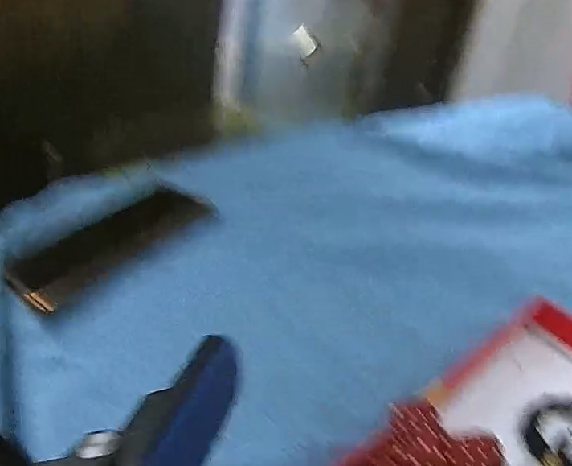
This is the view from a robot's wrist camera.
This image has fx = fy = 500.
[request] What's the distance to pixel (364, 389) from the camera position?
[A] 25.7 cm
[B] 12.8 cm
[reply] A
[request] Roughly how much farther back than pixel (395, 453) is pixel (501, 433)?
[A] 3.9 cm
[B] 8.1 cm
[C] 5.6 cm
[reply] C
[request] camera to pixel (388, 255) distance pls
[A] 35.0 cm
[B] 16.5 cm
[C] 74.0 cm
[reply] A
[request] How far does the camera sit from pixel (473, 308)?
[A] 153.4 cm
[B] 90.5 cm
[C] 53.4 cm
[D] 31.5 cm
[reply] D
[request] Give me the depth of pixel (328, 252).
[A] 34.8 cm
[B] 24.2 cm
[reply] A
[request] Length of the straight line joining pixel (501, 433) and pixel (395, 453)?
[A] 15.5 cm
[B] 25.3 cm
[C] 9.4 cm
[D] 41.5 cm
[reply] C
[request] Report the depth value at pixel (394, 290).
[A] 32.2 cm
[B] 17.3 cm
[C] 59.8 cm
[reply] A
